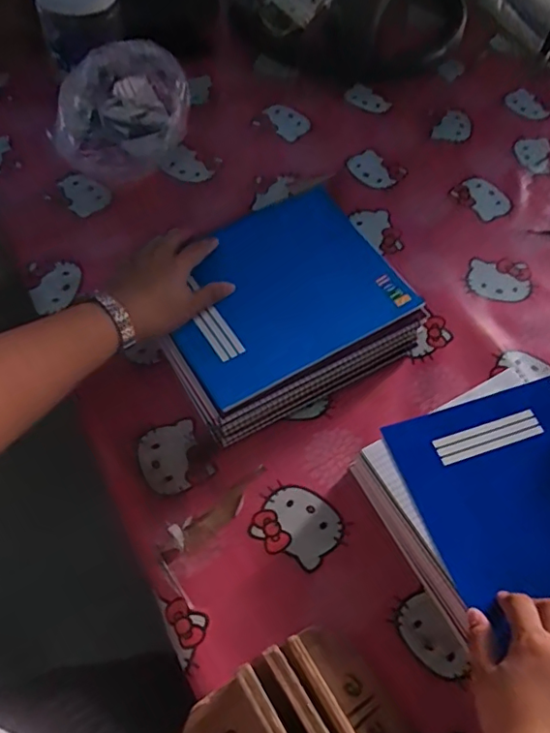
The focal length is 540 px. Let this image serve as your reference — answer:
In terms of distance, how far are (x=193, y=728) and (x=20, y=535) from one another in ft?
0.744

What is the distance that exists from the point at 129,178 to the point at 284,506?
0.473 meters

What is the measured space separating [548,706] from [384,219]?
0.571m

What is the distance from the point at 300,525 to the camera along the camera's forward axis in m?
0.510

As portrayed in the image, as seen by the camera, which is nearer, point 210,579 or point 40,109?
point 210,579

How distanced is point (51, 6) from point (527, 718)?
872 millimetres

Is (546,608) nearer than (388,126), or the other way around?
(546,608)

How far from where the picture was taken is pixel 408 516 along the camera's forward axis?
0.475 m

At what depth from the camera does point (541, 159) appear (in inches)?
31.51

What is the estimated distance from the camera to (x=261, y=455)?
1.786 ft

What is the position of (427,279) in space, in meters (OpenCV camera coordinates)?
(0.188, -0.105, 0.677)

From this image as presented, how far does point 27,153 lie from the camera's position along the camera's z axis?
2.547ft

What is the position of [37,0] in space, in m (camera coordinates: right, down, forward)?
(-0.287, -0.439, 0.701)

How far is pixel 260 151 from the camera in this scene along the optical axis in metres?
0.778

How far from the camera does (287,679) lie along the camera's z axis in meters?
0.332

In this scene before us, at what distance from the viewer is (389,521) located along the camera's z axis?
48.2cm

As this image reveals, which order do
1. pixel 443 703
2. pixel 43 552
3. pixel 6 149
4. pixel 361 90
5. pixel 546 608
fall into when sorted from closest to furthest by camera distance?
pixel 546 608 < pixel 443 703 < pixel 43 552 < pixel 6 149 < pixel 361 90

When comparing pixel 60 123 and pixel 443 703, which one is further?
pixel 60 123

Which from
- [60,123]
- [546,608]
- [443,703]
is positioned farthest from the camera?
[60,123]

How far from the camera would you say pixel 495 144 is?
2.677ft

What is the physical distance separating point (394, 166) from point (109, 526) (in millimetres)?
602

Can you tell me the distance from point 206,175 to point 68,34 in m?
0.228

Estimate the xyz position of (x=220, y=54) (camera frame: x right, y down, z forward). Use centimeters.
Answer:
(-8.3, -47.2, 87.3)
